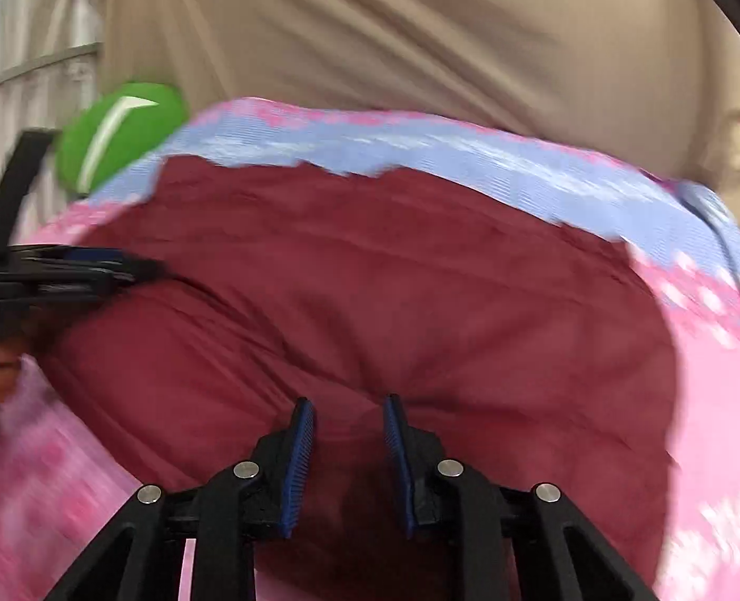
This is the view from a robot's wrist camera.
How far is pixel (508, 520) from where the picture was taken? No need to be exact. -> From the viewpoint of this photo, pixel (508, 520) is 0.06 m away.
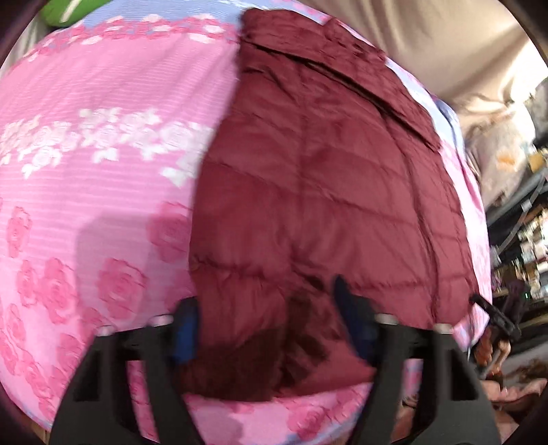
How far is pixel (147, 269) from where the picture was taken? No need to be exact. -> From the viewpoint of this photo, pixel (147, 269) is 0.10 m away.
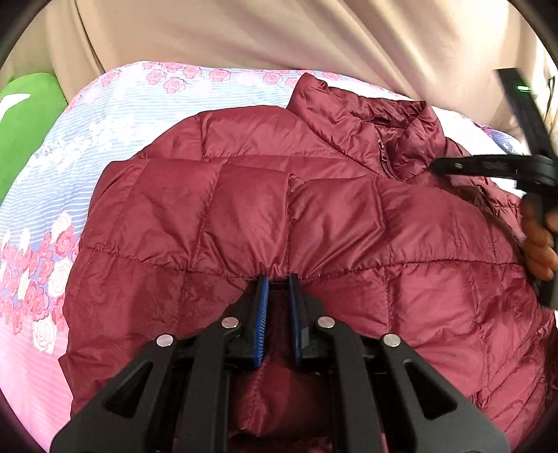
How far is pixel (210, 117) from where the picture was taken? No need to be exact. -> From the viewpoint of this photo, pixel (210, 117) is 0.17 m away.
